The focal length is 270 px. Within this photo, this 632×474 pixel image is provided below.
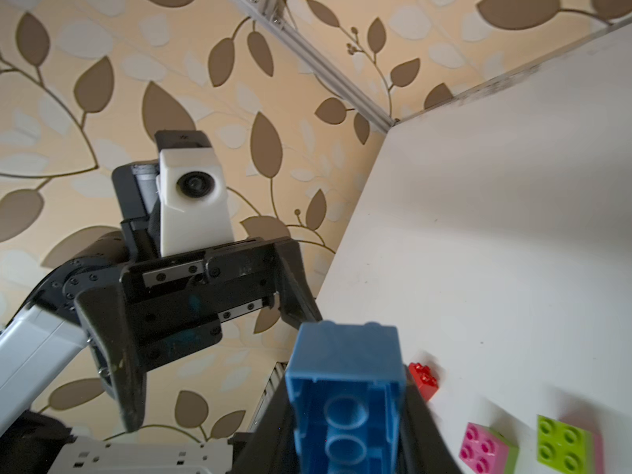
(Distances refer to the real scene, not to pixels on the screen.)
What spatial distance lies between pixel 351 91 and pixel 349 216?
1.054 ft

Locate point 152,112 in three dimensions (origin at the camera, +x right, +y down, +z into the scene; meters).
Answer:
(-0.353, -0.254, 0.619)

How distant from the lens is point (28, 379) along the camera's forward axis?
0.281 m

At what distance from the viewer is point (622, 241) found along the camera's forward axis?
8.57 inches

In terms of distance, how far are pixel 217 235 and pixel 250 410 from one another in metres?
0.707

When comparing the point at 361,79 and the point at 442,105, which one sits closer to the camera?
the point at 442,105

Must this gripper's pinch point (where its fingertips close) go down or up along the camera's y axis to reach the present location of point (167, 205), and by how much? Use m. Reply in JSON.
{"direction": "up", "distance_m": 0.070}

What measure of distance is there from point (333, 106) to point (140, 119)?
18.05 inches

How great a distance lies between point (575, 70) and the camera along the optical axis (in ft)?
1.043

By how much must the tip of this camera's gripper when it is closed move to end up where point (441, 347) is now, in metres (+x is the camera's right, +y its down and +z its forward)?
(0.156, 0.086, 0.242)

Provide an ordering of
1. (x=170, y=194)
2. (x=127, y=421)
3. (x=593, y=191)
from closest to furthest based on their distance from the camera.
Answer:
(x=127, y=421) → (x=170, y=194) → (x=593, y=191)

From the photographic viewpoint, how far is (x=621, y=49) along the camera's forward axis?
27.8cm

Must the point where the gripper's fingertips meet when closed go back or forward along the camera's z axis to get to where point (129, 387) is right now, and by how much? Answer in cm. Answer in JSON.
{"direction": "forward", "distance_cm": 7.0}

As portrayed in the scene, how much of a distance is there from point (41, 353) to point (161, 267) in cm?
17.0

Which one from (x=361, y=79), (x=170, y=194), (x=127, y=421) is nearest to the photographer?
(x=127, y=421)

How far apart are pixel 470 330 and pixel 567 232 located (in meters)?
0.148

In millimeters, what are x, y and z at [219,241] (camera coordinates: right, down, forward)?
(-78, 3, 228)

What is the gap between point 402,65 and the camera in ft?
1.845

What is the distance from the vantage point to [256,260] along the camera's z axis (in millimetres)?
228

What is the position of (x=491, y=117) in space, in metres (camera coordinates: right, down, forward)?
(0.296, -0.188, 0.414)

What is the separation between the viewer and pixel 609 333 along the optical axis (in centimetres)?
20.5

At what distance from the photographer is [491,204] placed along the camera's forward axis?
1.150ft

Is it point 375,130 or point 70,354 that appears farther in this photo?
point 375,130

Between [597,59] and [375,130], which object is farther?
[375,130]

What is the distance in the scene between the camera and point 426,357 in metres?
0.351

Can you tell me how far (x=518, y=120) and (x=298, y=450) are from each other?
1.574 ft

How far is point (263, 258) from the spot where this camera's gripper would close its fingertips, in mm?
149
